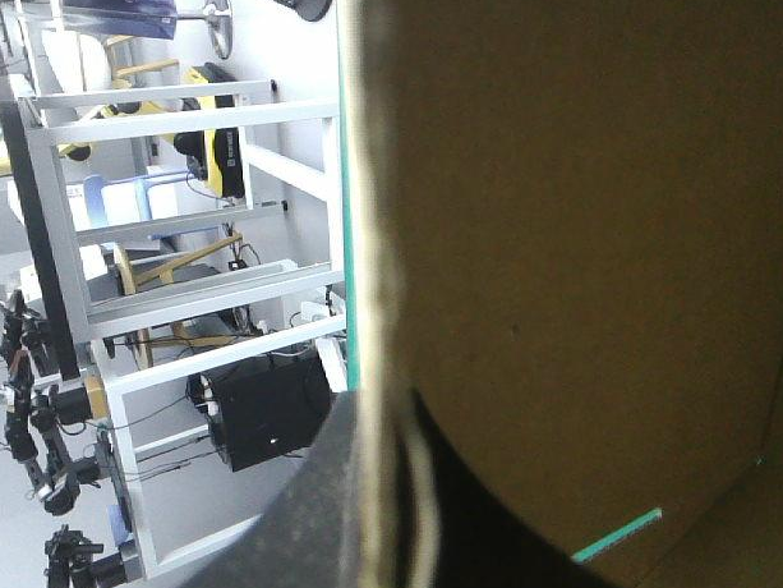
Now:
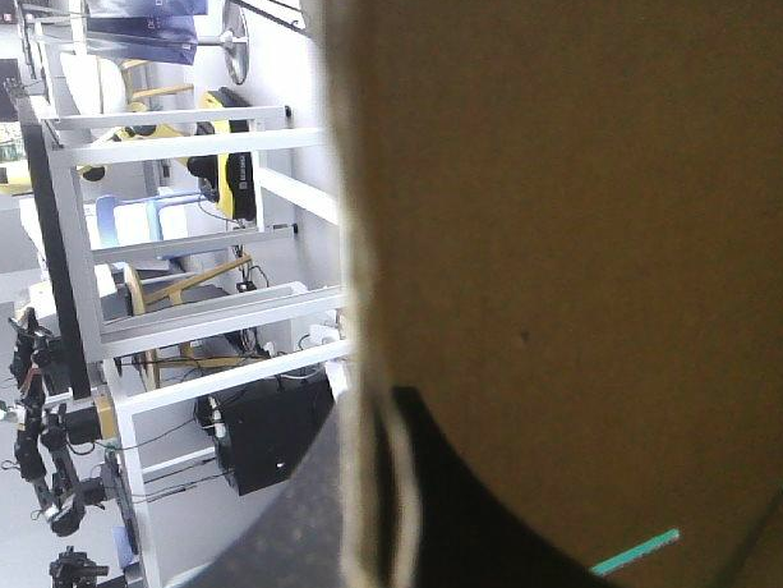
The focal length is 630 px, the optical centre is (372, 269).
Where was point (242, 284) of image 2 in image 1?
[233, 262]
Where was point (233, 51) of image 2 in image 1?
[216, 25]
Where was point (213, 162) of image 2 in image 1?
[200, 139]
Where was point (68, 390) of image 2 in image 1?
[57, 371]
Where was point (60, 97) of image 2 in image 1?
[44, 76]
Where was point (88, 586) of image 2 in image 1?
[84, 563]
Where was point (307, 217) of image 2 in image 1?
[296, 194]
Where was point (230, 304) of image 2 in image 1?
[221, 283]
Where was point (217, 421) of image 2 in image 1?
[209, 399]
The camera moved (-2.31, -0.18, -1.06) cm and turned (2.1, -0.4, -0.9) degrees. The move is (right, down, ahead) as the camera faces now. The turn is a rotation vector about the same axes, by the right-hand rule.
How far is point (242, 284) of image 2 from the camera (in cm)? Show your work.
Same point in image 1: (233, 262)
Lens distortion: small
Without the rotation = (233, 262) rotated by (-2.1, 0.4, 0.9) degrees = (238, 283)
Disparity in x = 238 - 242 = -4 px, too small to triangulate
Depth by eye ~ 400.6 cm
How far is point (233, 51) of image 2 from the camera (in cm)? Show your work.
Same point in image 1: (216, 25)
Lens distortion: small
Without the rotation = (216, 25) rotated by (-2.1, 0.4, 0.9) degrees = (226, 49)
Disparity in x = 226 - 233 = -7 px, too small to triangulate
Depth by eye ~ 351.4 cm
